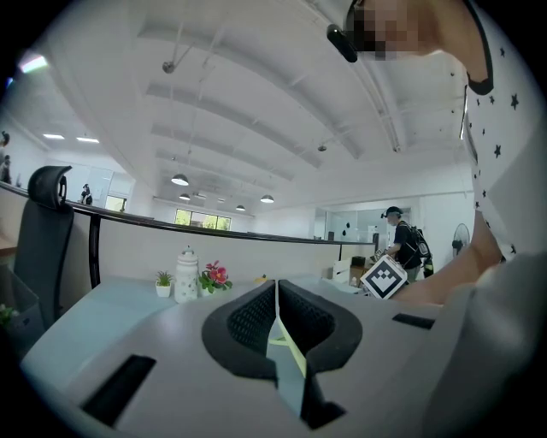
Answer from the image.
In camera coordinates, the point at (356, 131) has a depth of 253.2 centimetres.
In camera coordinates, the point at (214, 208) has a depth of 570.4 centimetres.
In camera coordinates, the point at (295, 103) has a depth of 202.2 centimetres.
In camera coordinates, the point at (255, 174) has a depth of 540.6 centimetres.
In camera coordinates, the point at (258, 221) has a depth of 637.8 centimetres.
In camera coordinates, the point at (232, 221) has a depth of 560.8 centimetres.
